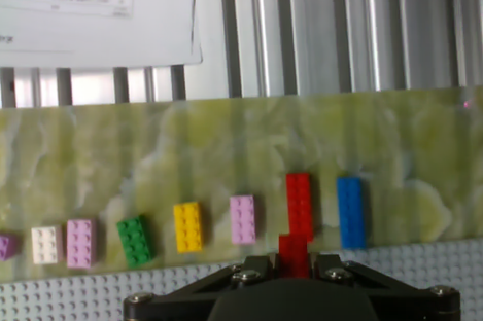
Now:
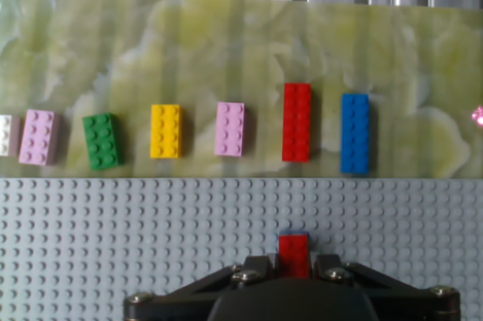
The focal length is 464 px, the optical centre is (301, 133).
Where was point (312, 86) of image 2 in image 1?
[310, 172]
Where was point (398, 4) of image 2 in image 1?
[378, 89]
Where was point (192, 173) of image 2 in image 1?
[214, 257]
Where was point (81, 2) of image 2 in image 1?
[99, 116]
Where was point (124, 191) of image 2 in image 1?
[159, 280]
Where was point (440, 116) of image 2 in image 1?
[423, 187]
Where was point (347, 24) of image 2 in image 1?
[335, 112]
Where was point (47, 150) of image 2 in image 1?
[90, 254]
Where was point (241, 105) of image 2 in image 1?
[250, 197]
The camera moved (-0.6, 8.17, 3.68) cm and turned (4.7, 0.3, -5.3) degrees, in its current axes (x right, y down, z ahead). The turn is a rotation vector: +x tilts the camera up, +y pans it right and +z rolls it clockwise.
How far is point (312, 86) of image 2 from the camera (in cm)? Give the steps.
Same point in image 1: (310, 172)
Lens distortion: small
With the camera's turn undone = (310, 172) rotated by (-4.7, -0.3, 5.3) degrees = (302, 211)
Disparity in y = 211 - 86 = 125 px
Pixels from centre = 211 - 133 = 78 px
Depth = (focal length * move down - pixels from centre * move ahead) / disparity = (464 * 8.17 - 78 * 3.68) / 125 = (3790.88 - 287.04) / 125 = 3503.84 / 125 = 28.0 cm
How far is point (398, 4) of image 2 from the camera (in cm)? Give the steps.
Same point in image 1: (378, 89)
Lens distortion: small
With the camera's turn undone = (378, 89) rotated by (-4.7, -0.3, 5.3) degrees = (377, 134)
Disparity in y = 134 - 4 = 130 px
Pixels from centre = 134 - 133 = 1 px
Depth = (focal length * move down - pixels from centre * move ahead) / disparity = (464 * 8.17 - 1 * 3.68) / 130 = (3790.88 - 3.68) / 130 = 3787.2 / 130 = 29.1 cm
